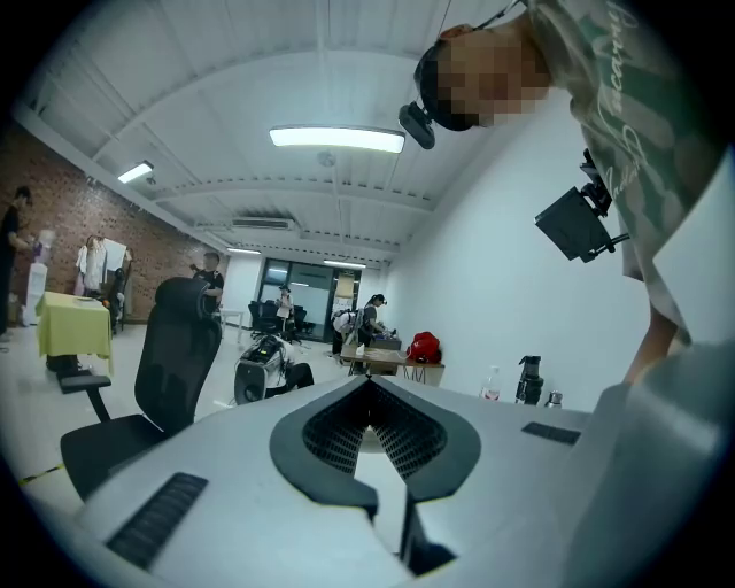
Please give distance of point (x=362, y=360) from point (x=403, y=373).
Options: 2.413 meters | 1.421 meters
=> 1.421 meters
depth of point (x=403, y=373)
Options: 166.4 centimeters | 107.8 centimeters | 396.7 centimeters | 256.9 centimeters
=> 256.9 centimeters
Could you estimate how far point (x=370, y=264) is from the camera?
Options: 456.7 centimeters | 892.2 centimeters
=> 456.7 centimeters
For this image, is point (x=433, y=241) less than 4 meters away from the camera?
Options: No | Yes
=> Yes
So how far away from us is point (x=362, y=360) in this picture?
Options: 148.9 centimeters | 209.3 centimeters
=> 148.9 centimeters
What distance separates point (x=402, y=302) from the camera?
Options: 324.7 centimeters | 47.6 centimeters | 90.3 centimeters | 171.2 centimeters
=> 324.7 centimeters
